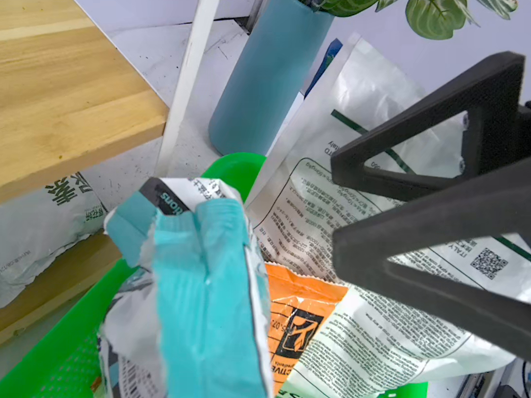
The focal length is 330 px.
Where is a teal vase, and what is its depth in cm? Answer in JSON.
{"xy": [289, 31], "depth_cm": 35.1}
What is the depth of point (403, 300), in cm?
10.1
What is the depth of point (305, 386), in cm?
24.9
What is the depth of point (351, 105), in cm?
19.2
